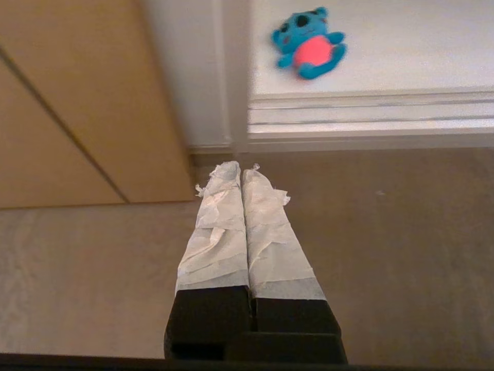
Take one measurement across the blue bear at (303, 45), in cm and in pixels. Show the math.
Real size: about 13.5 cm
Opposite edges: (280, 51), (344, 36)
Size in the image = sqrt((344 - 280)^2 + (51 - 36)^2) = 66 px
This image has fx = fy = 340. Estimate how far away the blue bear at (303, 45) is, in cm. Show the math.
Depth = focal length * real size / size in the image = 340 * 13.5 / 66 = 69.5 cm
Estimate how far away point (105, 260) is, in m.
0.709
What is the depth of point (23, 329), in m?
0.673
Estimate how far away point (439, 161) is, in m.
0.731
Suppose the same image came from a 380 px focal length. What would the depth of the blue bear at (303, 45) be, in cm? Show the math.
Depth = focal length * real size / size in the image = 380 * 13.5 / 66 = 77.7 cm
